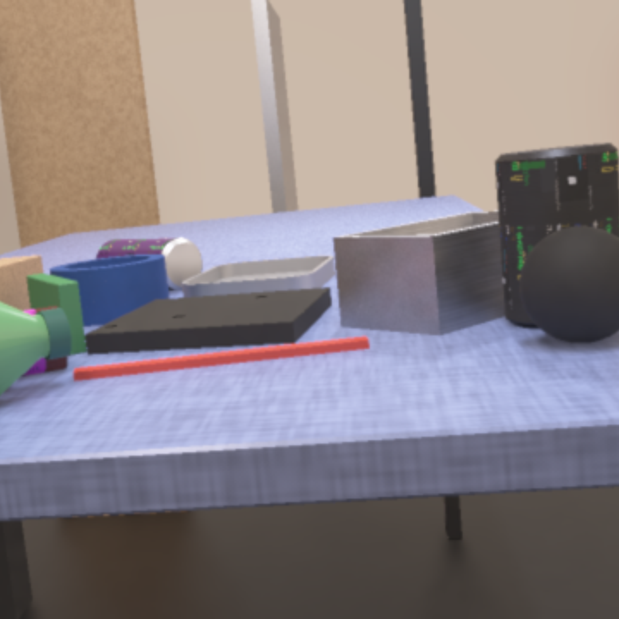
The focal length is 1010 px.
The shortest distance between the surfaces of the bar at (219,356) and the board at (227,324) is 3 centimeters.
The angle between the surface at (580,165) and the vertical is 0 degrees.
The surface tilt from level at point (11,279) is 90 degrees.
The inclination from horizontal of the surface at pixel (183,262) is 90 degrees.
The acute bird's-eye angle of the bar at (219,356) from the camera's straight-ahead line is 85 degrees.
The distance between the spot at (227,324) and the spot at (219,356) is 6 centimeters.
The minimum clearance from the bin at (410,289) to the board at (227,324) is 2 centimeters.
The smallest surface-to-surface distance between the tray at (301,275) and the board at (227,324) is 6 centimeters.
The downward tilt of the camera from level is 9 degrees.
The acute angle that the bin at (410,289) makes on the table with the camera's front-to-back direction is 47 degrees.
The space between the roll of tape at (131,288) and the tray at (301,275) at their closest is 2 centimeters.
